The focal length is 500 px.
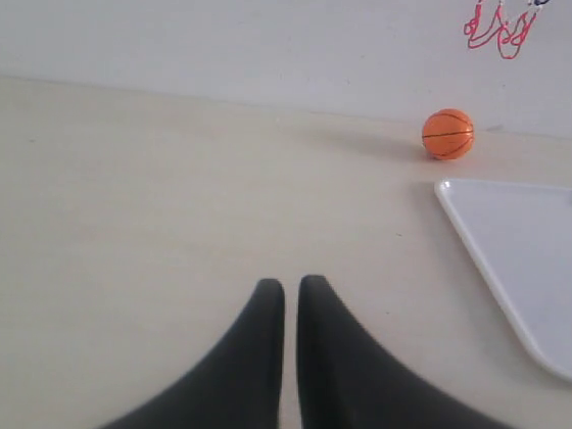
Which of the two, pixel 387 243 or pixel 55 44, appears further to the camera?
pixel 55 44

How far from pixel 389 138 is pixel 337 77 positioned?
4.34 inches

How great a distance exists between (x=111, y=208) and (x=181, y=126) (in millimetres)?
193

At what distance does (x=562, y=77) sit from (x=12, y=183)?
0.681 m

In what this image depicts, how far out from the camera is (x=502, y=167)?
2.079 feet

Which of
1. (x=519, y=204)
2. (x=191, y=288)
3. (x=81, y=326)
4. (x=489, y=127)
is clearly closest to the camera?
(x=81, y=326)

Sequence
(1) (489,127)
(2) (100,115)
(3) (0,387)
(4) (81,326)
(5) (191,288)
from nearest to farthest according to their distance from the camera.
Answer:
(3) (0,387) < (4) (81,326) < (5) (191,288) < (2) (100,115) < (1) (489,127)

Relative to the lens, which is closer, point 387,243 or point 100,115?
point 387,243

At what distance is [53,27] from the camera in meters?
0.624

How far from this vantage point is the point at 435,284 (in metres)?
0.420

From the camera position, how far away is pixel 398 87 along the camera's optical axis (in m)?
0.688

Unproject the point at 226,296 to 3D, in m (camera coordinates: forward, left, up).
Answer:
(0.378, 0.045, -0.061)

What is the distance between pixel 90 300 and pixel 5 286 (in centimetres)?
6.0

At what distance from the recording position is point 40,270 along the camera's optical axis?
1.236ft

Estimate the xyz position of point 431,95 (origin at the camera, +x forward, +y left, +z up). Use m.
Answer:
(0.697, -0.203, 0.166)

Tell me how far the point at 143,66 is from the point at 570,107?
59.6 cm

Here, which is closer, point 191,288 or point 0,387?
point 0,387

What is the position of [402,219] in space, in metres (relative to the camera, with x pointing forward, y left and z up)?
(0.496, -0.116, -0.004)

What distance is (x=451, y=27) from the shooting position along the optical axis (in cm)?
63.3

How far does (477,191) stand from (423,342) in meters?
0.250

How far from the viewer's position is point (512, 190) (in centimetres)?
56.6

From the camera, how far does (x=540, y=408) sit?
33.4 cm

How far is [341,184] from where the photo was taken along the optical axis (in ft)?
1.770
